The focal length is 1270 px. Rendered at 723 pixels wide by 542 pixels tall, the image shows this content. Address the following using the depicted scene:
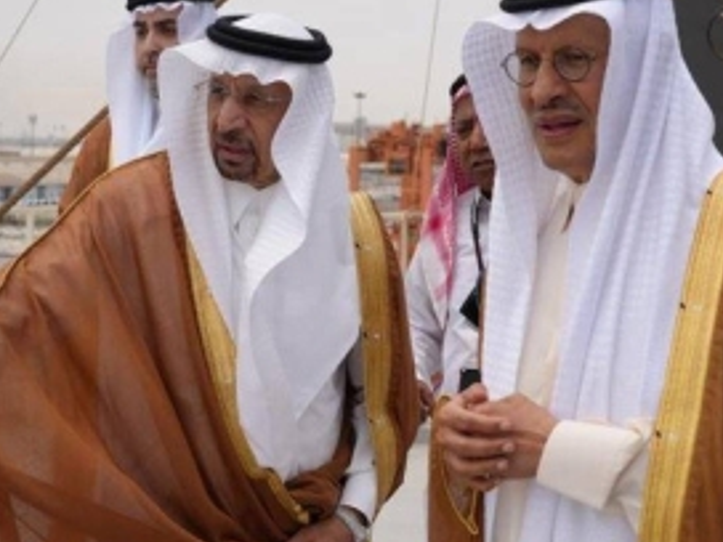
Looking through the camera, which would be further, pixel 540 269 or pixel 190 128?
pixel 190 128

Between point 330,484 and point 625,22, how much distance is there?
1.01 meters

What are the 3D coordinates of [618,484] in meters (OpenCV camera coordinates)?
(0.29, 0.24, 1.46)

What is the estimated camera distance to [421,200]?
1264 cm

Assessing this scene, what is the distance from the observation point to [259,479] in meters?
2.09

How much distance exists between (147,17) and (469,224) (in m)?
1.17

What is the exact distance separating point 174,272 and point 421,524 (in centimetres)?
278

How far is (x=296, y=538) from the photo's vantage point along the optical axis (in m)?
2.15

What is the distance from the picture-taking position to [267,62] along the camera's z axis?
2173 millimetres

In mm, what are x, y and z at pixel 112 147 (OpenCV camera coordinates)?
(-649, -324, 3319)

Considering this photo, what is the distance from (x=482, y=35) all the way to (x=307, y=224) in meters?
0.51

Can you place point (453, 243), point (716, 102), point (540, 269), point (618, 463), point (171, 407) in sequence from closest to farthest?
point (618, 463) < point (540, 269) < point (171, 407) < point (453, 243) < point (716, 102)

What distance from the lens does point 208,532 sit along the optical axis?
2.06m

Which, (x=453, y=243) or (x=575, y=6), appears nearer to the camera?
(x=575, y=6)

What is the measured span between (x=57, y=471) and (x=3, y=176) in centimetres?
1334

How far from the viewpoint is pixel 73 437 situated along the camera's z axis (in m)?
1.97

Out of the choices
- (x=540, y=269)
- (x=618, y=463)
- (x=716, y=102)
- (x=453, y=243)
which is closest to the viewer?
(x=618, y=463)

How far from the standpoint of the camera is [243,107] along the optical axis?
217 cm

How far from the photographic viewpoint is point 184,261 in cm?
213

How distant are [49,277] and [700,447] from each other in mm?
1137

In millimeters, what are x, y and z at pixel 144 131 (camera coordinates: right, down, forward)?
(-567, -366, 3323)

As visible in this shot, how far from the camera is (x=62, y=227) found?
215 cm

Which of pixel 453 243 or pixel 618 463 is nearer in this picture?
pixel 618 463
